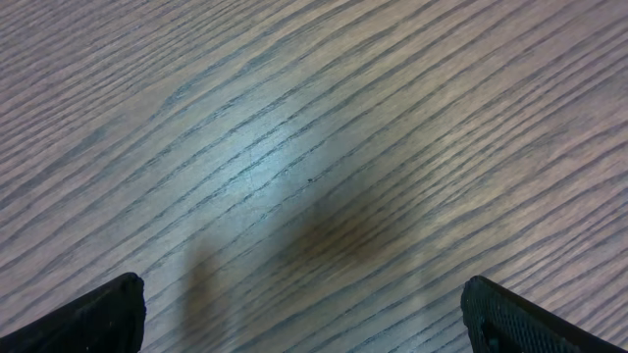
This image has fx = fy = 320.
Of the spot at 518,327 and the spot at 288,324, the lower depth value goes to the spot at 518,327.
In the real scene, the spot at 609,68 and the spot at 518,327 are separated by 160 mm, point to point.
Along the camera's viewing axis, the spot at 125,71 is 152 mm out.
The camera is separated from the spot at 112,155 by 149 mm.
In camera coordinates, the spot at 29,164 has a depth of 148 mm.
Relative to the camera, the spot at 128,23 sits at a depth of 154 mm.
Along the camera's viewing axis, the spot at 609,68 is 157 mm out.
